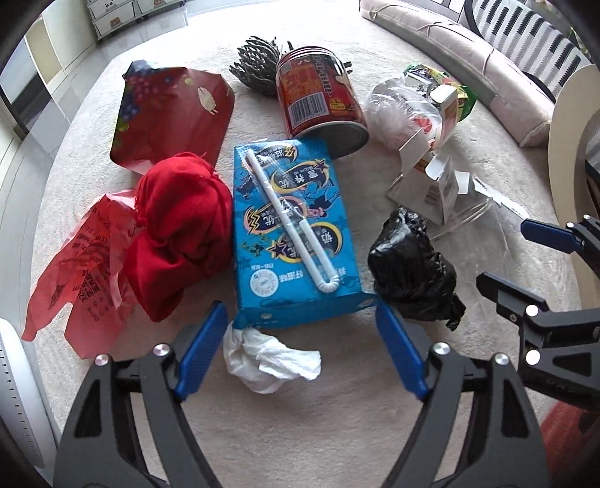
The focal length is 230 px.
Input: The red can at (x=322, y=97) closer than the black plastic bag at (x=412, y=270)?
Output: Nope
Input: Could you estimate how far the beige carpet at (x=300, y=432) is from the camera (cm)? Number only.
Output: 11.6
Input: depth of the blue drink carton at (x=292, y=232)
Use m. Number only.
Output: 0.121
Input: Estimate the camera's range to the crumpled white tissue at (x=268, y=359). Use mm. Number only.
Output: 103
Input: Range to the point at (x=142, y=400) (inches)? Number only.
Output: 4.4
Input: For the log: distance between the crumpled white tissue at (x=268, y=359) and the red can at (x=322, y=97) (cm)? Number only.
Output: 16.2
